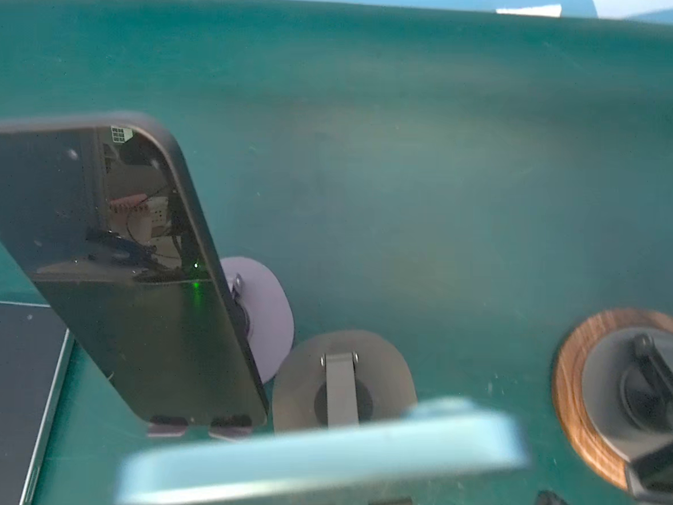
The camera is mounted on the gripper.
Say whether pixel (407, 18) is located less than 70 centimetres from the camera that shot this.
Yes

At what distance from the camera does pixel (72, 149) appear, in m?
~0.106 metres

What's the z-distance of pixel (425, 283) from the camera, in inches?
~9.3 inches

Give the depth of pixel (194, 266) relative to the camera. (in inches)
~4.9 inches

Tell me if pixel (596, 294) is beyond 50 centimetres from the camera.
No

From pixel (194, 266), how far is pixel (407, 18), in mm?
~276 millimetres

